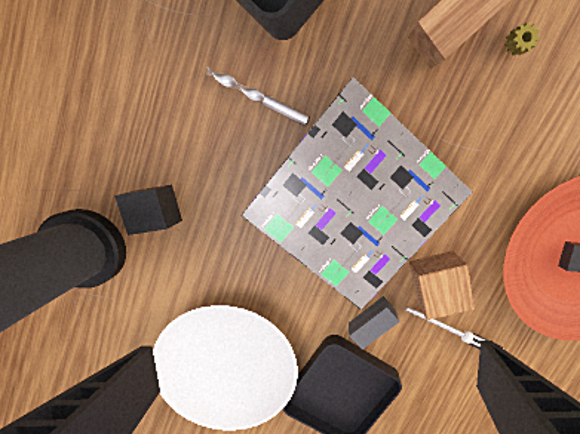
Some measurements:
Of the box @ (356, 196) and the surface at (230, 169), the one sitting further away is the surface at (230, 169).
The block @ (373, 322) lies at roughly 429 millimeters from the camera.
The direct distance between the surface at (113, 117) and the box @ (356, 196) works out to 273 millimeters.
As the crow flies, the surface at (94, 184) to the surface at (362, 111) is 309 millimeters.
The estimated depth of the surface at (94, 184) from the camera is 471 millimeters.
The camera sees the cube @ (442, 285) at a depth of 389 millimeters.
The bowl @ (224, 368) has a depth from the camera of 498 millimeters.
